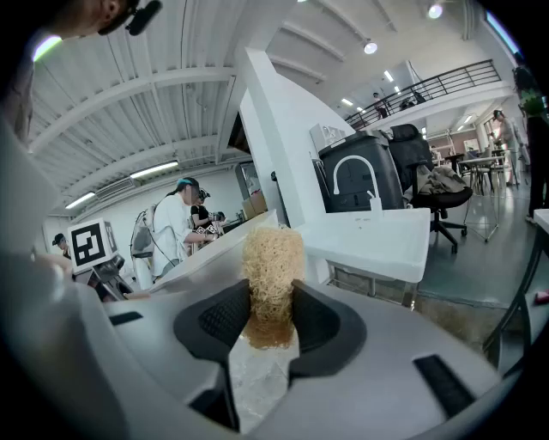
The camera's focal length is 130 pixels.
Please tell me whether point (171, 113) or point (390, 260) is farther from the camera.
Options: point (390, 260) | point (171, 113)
point (171, 113)
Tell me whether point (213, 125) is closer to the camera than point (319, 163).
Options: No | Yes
No
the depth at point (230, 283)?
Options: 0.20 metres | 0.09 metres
0.09 metres
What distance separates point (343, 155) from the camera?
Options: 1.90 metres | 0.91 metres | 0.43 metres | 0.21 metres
0.91 metres
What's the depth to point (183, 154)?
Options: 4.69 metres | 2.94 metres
2.94 metres
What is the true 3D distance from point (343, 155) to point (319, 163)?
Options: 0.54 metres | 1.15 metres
0.54 metres
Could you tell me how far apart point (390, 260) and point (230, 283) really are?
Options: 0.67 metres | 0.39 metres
0.39 metres
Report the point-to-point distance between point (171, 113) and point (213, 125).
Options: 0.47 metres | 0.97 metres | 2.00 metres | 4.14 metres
0.97 metres
